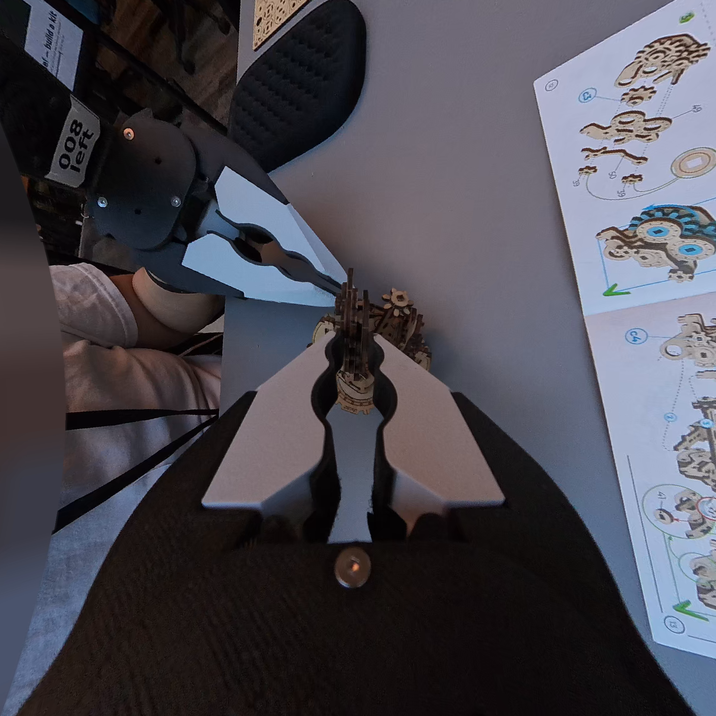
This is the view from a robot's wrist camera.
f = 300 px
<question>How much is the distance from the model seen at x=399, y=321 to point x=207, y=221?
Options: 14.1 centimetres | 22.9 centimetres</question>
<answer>14.1 centimetres</answer>
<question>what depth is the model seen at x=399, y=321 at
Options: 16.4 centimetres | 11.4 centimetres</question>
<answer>16.4 centimetres</answer>
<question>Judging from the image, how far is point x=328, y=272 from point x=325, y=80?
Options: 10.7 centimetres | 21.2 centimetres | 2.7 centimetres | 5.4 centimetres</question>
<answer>21.2 centimetres</answer>
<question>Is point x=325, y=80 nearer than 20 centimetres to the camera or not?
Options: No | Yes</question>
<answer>No</answer>
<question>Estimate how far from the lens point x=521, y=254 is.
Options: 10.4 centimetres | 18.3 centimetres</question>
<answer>18.3 centimetres</answer>
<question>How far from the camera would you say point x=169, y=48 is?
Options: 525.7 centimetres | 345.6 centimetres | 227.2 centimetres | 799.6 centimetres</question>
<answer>227.2 centimetres</answer>
